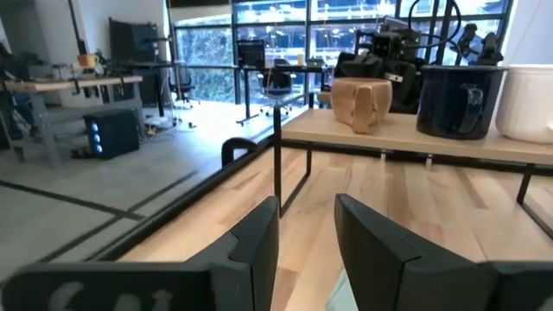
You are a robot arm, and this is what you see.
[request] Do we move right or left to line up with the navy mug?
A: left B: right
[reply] B: right
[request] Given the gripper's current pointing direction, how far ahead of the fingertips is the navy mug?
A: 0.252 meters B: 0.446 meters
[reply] A: 0.252 meters
